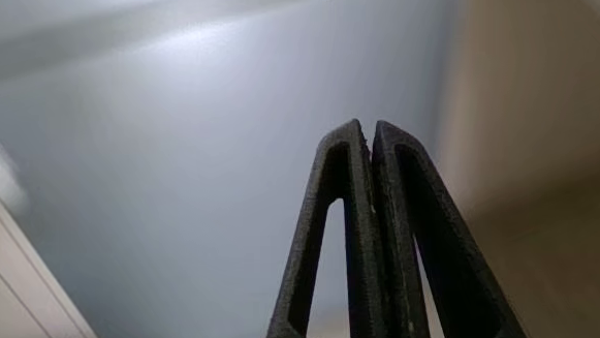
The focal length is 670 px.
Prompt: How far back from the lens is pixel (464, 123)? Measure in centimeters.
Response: approx. 115.1 centimeters

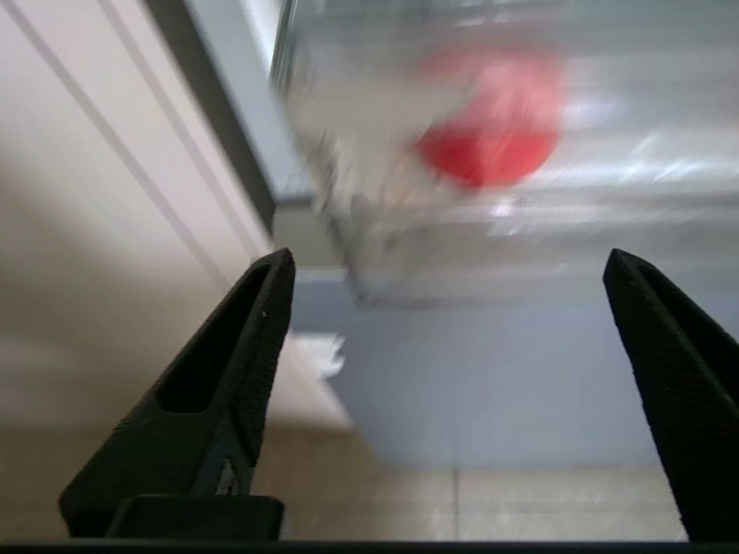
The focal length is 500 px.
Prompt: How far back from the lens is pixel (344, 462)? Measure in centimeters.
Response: approx. 101.1 centimeters

